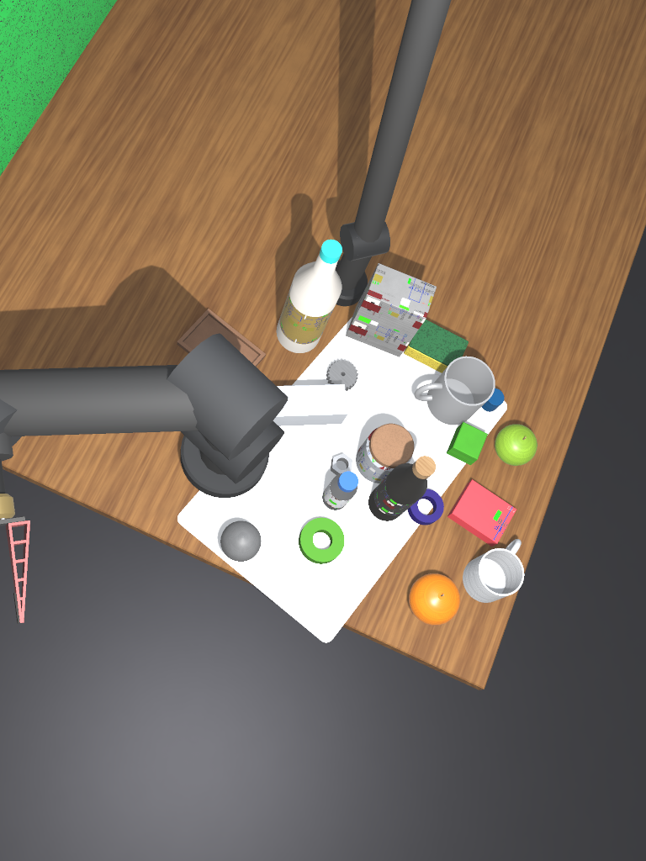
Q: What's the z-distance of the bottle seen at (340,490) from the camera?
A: 1.48 metres
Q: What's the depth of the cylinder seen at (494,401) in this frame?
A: 1.64 metres
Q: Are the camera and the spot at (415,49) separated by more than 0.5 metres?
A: Yes
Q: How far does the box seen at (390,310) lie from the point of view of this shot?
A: 1.53 metres
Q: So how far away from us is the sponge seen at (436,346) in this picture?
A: 1.65 metres
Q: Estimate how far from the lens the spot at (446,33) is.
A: 1.91 metres
